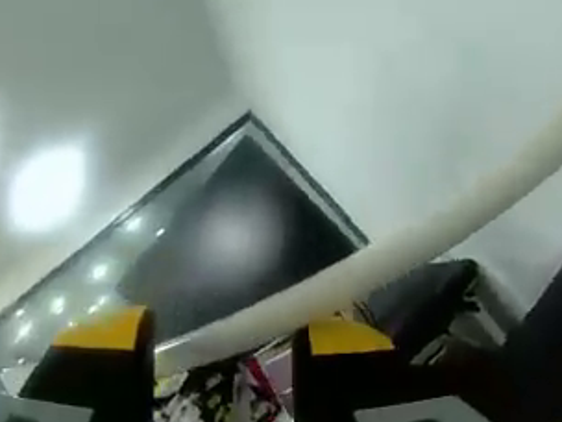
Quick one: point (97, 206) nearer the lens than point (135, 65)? no
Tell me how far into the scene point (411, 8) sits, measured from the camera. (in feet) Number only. 2.5
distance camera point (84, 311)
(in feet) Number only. 9.0
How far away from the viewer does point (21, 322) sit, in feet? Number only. 8.8
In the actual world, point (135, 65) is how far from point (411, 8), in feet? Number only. 5.0
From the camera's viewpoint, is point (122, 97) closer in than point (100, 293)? yes
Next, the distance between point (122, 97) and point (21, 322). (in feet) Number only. 7.3
